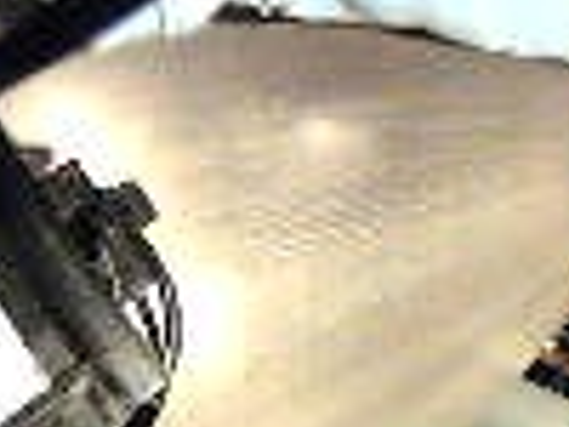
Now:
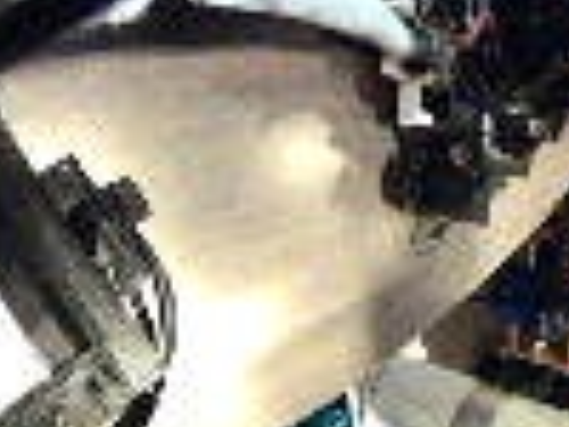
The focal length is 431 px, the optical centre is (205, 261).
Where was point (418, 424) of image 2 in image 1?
out of view
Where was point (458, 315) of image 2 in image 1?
hidden
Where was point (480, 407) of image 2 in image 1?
out of view
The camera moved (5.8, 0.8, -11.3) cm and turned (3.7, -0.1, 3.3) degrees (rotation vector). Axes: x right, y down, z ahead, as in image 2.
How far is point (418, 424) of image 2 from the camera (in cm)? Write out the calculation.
Same point in image 1: out of view, so can't triangulate
Estimated depth ≈ 41.5 cm
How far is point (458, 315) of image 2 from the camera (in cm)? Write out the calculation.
Same point in image 1: hidden, so can't triangulate
Estimated depth ≈ 179.2 cm
